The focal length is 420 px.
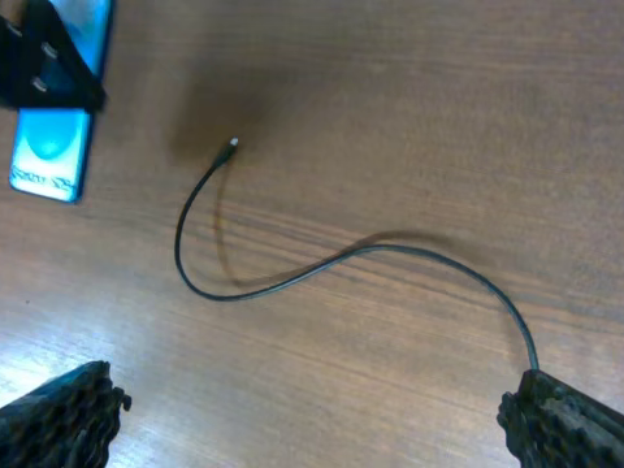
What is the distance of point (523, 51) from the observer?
313 mm

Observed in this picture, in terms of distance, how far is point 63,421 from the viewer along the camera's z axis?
0.077 metres

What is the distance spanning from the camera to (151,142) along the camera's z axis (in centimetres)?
40.6

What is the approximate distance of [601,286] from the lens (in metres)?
0.277

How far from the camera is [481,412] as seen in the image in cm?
28.9

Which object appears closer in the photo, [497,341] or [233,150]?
[497,341]

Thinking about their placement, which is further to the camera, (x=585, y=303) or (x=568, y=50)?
(x=568, y=50)

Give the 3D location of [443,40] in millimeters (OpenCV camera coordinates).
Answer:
(105, -154, 333)

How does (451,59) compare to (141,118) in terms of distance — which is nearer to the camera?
(451,59)

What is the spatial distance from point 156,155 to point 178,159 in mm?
26

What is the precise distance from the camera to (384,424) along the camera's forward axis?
12.09 inches

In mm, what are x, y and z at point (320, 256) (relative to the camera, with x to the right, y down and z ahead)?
(7, 18, 339)

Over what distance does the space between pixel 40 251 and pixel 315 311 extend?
29.8 centimetres

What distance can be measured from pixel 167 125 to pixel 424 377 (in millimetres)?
318

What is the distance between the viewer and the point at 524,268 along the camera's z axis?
293 mm

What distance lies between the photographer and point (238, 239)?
1.193ft

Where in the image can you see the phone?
[52,150]

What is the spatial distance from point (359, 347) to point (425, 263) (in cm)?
8.1
